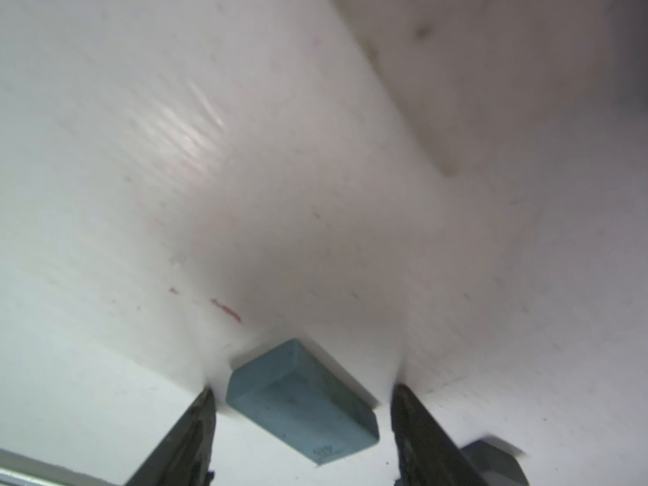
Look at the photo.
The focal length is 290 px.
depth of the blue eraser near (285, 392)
3.1 inches

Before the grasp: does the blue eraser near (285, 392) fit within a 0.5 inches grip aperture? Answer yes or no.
No

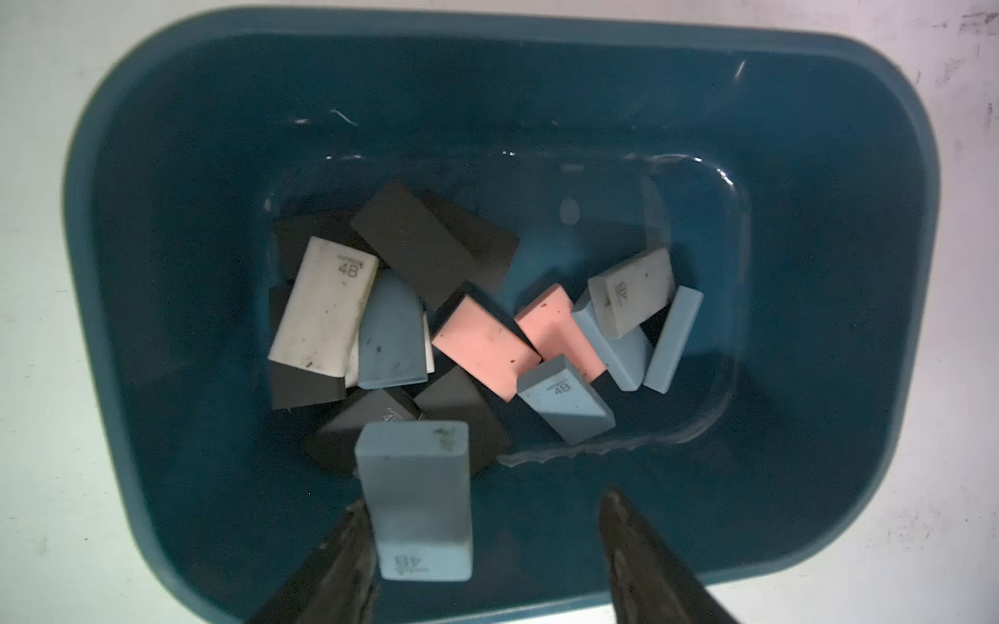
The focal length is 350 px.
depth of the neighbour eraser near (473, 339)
6.0 inches

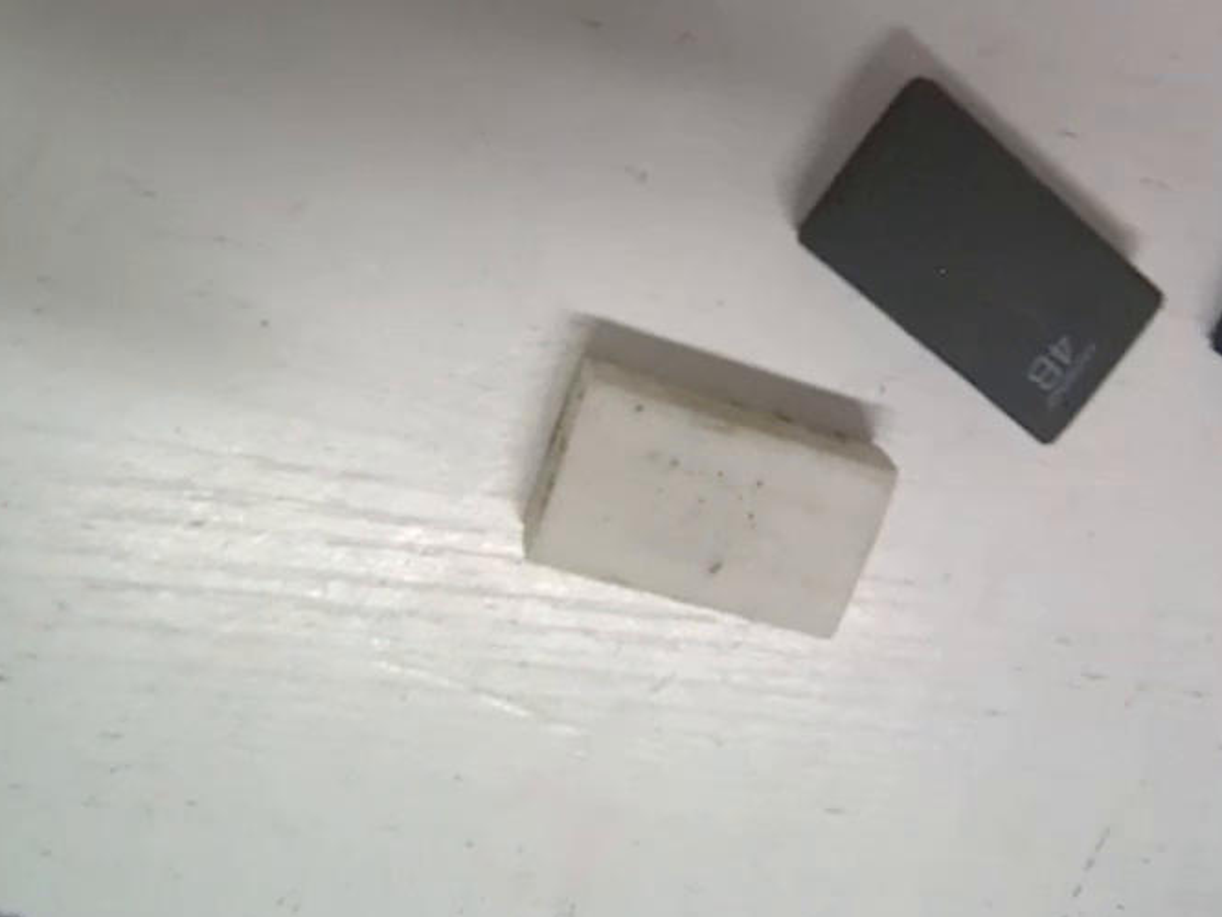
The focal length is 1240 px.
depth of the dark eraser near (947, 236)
6.2 inches

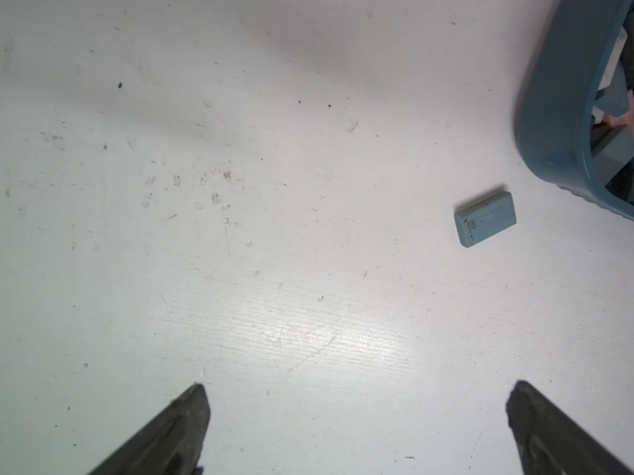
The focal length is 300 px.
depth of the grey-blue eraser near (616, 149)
8.9 inches

